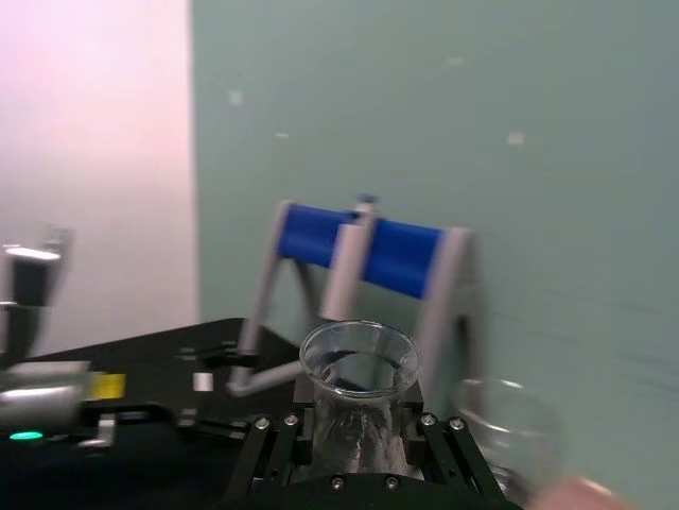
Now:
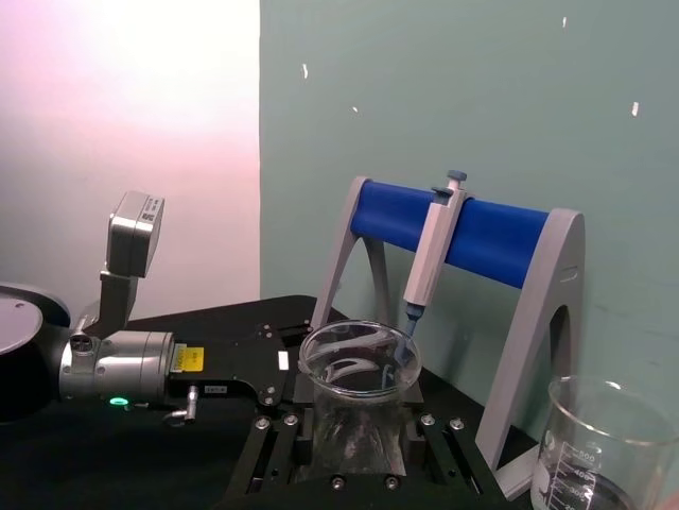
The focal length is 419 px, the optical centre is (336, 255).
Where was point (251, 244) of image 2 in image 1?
[185, 267]
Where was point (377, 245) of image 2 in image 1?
[304, 265]
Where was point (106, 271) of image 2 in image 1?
[11, 301]
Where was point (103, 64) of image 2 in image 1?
[19, 83]
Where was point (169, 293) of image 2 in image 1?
[97, 321]
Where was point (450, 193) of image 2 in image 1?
[363, 215]
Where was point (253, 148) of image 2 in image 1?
[184, 170]
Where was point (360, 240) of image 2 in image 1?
[288, 261]
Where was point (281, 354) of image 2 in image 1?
[201, 376]
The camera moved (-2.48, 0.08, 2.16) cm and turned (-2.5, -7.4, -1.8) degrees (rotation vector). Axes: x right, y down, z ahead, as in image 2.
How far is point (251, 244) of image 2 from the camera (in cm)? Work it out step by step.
In image 1: (185, 267)
Lens distortion: small
Without the rotation = (185, 267) rotated by (2.5, 7.4, 1.8) degrees = (244, 245)
Disparity in x = 244 - 251 = -7 px, too small to triangulate
Depth by eye ≈ 108.9 cm
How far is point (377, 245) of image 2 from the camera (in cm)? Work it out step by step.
In image 1: (304, 265)
Lens distortion: small
Without the rotation = (304, 265) rotated by (2.5, 7.4, 1.8) degrees = (358, 247)
Disparity in x = 358 - 377 = -19 px
Pixels from centre = 358 - 336 = 22 px
Depth = (focal length · move right - pixels from centre · move ahead) / disparity = (419 · (-2.48) - 22 · 2.16) / (-19) = (-1039.12 - 47.52) / (-19) = -1086.64 / (-19) = 57.2 cm
